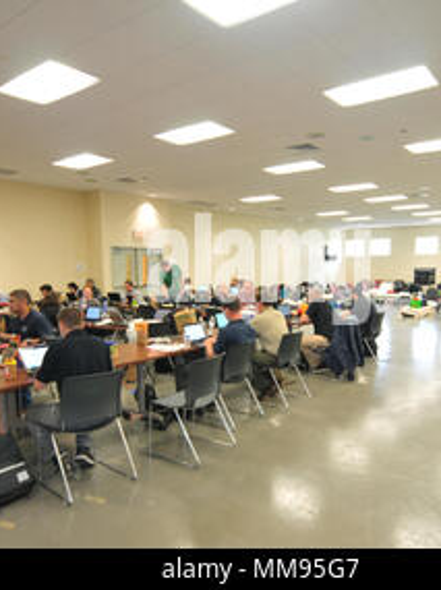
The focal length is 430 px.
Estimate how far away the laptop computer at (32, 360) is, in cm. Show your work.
Edge pixels: (17, 351), (46, 351)
True size ≈ 22.7 cm
Size in the image = 46 − 17 = 29 px
Depth = focal length × true size ÷ size in the image = 430 × 22.7 ÷ 29 = 336.6 cm
